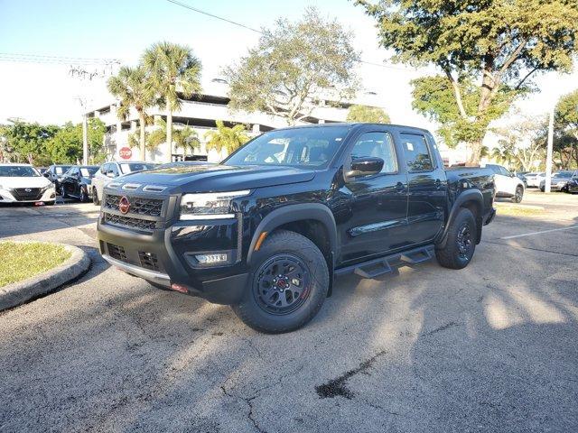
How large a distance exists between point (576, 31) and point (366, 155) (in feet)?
42.3

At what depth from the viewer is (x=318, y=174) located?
3.93 metres

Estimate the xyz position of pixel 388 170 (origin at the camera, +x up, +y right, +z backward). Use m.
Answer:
(0.51, 1.09, -4.75)

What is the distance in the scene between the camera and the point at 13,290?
14.3 ft

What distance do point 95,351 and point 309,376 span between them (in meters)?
1.69

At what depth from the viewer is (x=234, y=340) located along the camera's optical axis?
3605 mm

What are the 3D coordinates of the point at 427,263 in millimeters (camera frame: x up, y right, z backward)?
(-702, 2053, -6422)

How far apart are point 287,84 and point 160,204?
26241 millimetres

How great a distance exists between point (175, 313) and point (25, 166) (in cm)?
1420

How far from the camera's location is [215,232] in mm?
3252

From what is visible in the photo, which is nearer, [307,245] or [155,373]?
[155,373]

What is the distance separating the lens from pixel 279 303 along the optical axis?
145 inches

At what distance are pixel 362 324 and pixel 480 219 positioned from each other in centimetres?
337

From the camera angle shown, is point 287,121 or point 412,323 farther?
point 287,121

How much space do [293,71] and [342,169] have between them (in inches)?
956

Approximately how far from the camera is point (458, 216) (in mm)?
5844

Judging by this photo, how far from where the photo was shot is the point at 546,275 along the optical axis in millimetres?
5918

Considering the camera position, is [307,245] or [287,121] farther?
[287,121]

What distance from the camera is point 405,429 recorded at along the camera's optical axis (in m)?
2.45

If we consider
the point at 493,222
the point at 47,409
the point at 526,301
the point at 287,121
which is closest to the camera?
the point at 47,409

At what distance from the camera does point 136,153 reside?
5353 cm

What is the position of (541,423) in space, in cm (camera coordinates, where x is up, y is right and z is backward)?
(-120, 146, -251)

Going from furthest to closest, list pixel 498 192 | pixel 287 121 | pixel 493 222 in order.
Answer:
pixel 287 121, pixel 498 192, pixel 493 222
